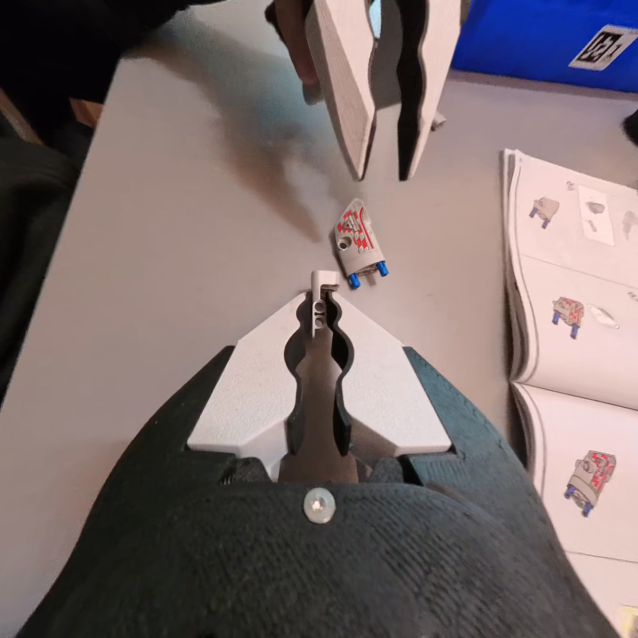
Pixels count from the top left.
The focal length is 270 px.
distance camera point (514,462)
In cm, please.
6.1
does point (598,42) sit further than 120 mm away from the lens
yes
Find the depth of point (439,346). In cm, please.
16.6
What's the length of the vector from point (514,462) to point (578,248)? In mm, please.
226
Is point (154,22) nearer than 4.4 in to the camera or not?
no
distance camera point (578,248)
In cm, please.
20.4
